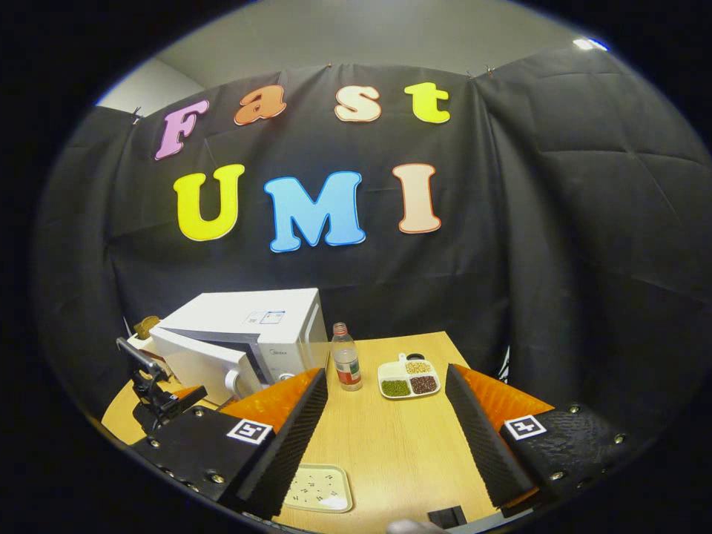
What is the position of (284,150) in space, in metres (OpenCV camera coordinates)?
(-0.277, -0.487, 0.759)

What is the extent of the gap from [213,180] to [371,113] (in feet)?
2.203

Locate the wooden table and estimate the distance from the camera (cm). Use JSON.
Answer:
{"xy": [382, 444], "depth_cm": 34.6}

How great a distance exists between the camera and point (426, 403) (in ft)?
1.487

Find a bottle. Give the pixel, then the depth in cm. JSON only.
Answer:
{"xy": [346, 366], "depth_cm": 50.7}

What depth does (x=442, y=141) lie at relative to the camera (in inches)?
30.31

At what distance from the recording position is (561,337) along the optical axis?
0.497 metres

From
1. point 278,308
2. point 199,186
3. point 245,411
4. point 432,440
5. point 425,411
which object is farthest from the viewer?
point 199,186

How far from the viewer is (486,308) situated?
0.848 m

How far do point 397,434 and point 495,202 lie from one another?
0.915 m

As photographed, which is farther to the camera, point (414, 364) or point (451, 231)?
point (451, 231)

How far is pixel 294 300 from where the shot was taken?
60.2 cm

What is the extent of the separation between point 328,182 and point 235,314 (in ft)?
1.876

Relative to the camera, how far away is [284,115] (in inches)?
28.69

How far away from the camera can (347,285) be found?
2.807ft

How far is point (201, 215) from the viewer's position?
0.770 metres

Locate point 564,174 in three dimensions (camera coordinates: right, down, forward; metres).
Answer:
(0.574, -0.307, 0.427)

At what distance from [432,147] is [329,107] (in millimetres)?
445

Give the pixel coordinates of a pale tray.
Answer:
(317, 488)

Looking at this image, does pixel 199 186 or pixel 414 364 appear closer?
pixel 414 364
